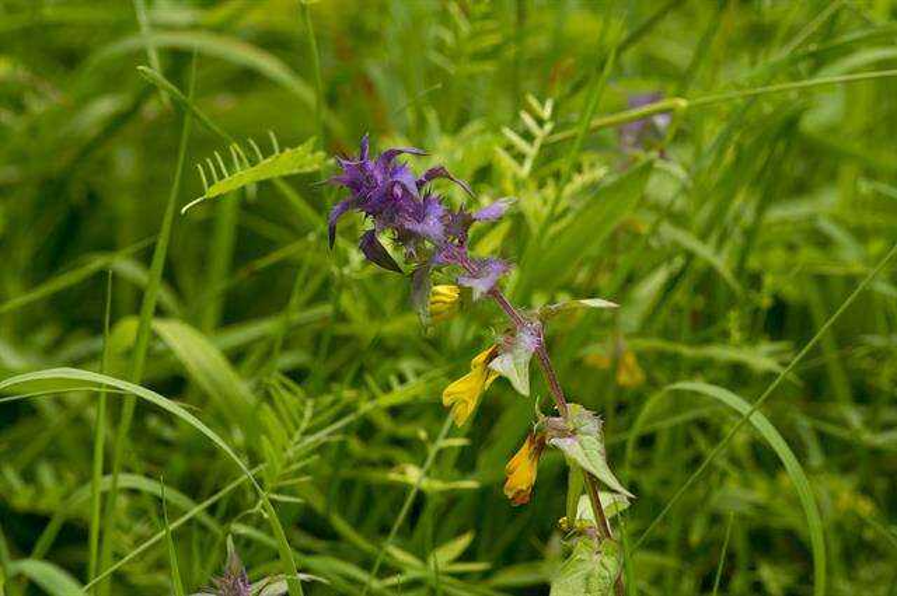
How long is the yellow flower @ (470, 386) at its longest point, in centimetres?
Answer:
about 1.8 cm
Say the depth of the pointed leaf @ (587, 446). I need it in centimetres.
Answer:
about 41.8 cm
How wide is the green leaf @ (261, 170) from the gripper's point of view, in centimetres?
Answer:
about 1.1 cm
